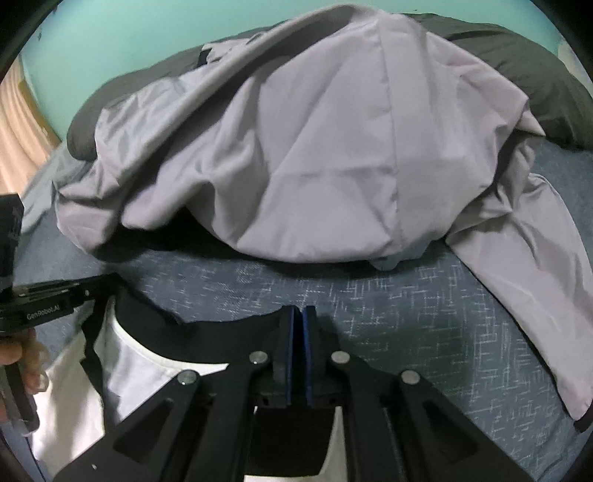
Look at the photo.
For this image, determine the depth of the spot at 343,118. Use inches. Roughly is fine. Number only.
4

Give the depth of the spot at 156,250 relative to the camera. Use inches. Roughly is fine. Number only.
8

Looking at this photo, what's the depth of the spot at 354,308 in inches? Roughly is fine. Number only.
6

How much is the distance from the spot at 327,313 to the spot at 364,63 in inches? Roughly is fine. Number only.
6

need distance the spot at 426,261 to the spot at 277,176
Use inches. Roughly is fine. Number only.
5

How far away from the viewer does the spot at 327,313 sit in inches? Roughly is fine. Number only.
6

